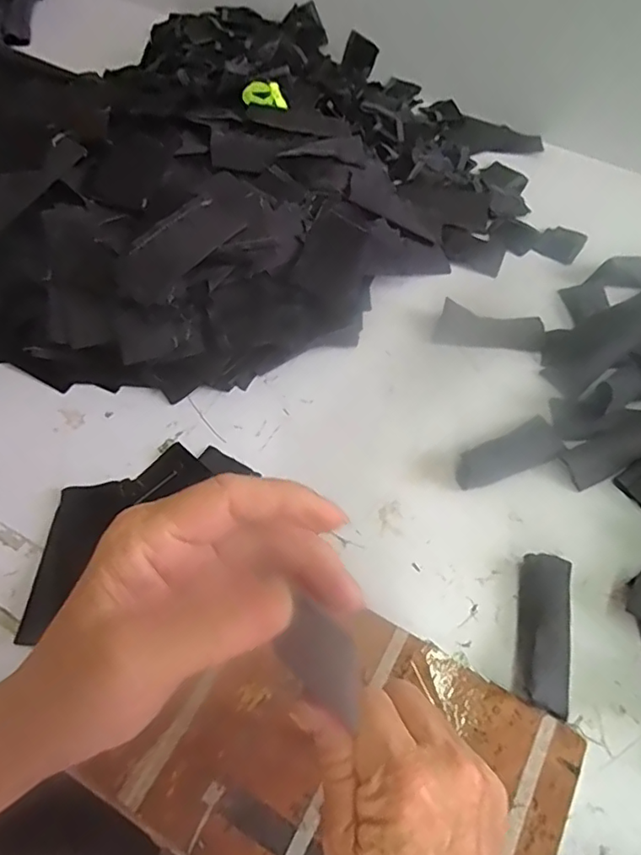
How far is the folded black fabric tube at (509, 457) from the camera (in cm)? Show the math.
Edges: (456, 481), (556, 432)
True size: about 9.6 cm
Apparent size = sqrt((556 - 456)^2 + (481 - 432)^2) = 111 px
Focal length: about 560 px
Distance from the camera = focal length * true size / apparent size = 560 * 9.6 / 111 = 48.4 cm
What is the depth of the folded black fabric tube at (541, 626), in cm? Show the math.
Edges: (546, 554), (540, 708)
True size: about 11.0 cm
Apparent size = sqrt((546 - 540)^2 + (708 - 554)^2) = 154 px
Distance from the camera = focal length * true size / apparent size = 560 * 11.0 / 154 = 40.0 cm
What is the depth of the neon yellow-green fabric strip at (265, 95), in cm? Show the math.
Edges: (241, 98), (287, 104)
True size: about 5.5 cm
Apparent size = sqrt((287 - 241)^2 + (104 - 98)^2) = 46 px
Distance from the camera = focal length * true size / apparent size = 560 * 5.5 / 46 = 67.0 cm
